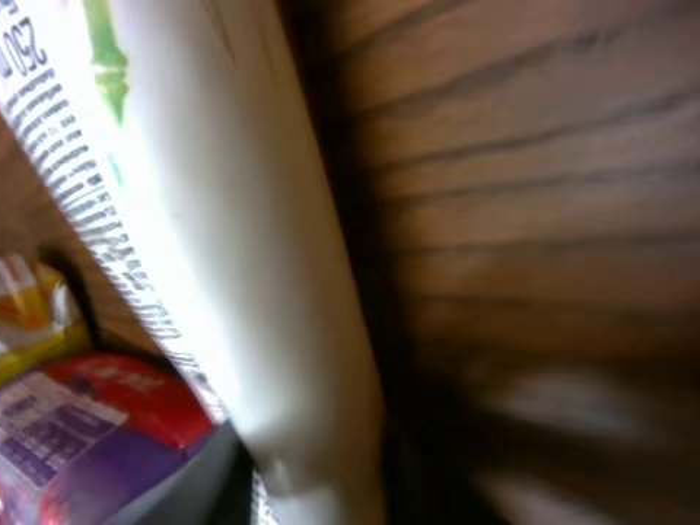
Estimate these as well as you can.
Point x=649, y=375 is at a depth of 6.6 centimeters.
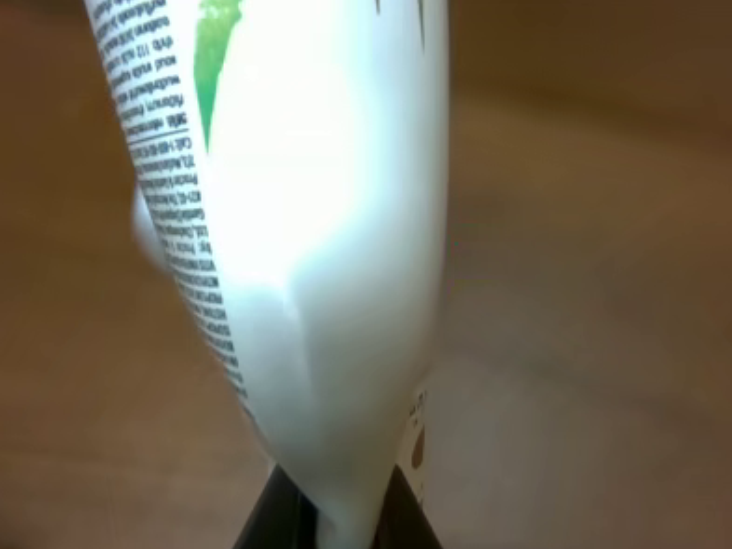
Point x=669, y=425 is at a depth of 30.9 centimeters.
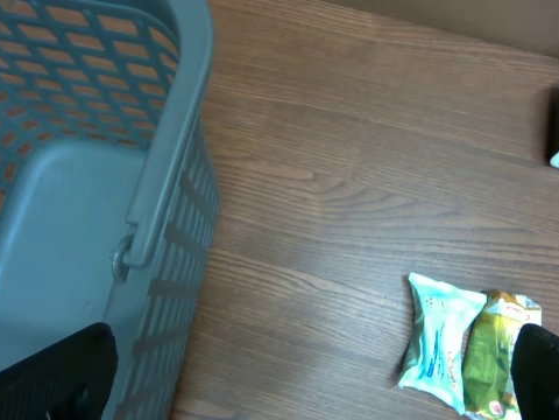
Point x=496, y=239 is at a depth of 44.1 centimeters.
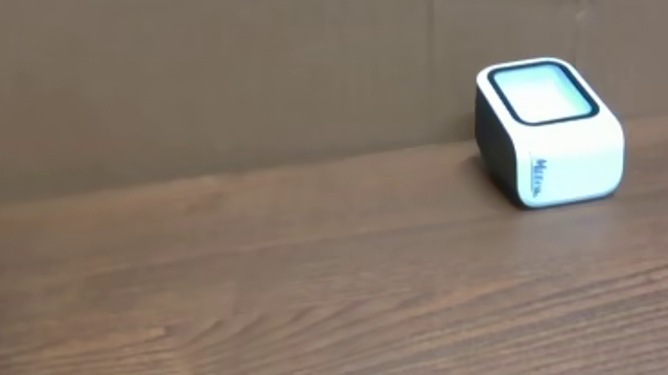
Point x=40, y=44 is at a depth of 57.1 centimeters.
